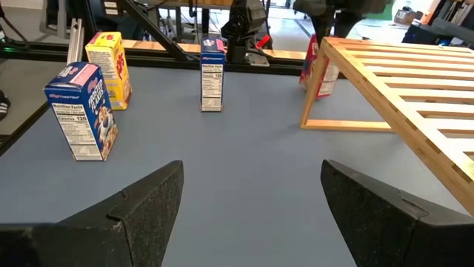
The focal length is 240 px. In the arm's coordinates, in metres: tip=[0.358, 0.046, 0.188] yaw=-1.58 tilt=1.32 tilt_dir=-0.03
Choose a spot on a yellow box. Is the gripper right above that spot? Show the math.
Yellow box: pixel (104, 47)
Going straight down, the gripper lands: below the picture
Offset right in the picture ≈ -0.217 m
Offset up in the picture ≈ 0.310 m
Picture right, in the arm's axes = (cos(yaw), sin(yaw)) = (cos(-1.58), sin(-1.58)) = (-0.009, -1.000)
Picture up, in the arm's axes = (-sin(yaw), cos(yaw)) = (1.000, -0.009)
Move = offset right * picture right + offset up * picture up = -0.217 * (-0.009, -1.000) + 0.310 * (1.000, -0.009) = (0.312, 0.214) m
Target = tip + move = (0.358, 0.046) + (0.312, 0.214) = (0.670, 0.260) m
Distance to move = sqrt(0.312^2 + 0.214^2) = 0.378 m
Lined up (within 0.02 m)? 0.378 >= 0.02, so no
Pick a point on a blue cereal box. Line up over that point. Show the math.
Blue cereal box: pixel (76, 90)
Going straight down, the gripper lands: below the picture
Offset right in the picture ≈ -0.195 m
Offset up in the picture ≈ 0.179 m
Picture right, in the arm's axes = (cos(yaw), sin(yaw)) = (cos(-1.58), sin(-1.58)) = (-0.009, -1.000)
Picture up, in the arm's axes = (-sin(yaw), cos(yaw)) = (1.000, -0.009)
Move = offset right * picture right + offset up * picture up = -0.195 * (-0.009, -1.000) + 0.179 * (1.000, -0.009) = (0.181, 0.193) m
Target = tip + move = (0.358, 0.046) + (0.181, 0.193) = (0.539, 0.239) m
Distance to move = sqrt(0.181^2 + 0.193^2) = 0.265 m
Lined up before moving (within 0.02 m)? 0.265 >= 0.02, so no
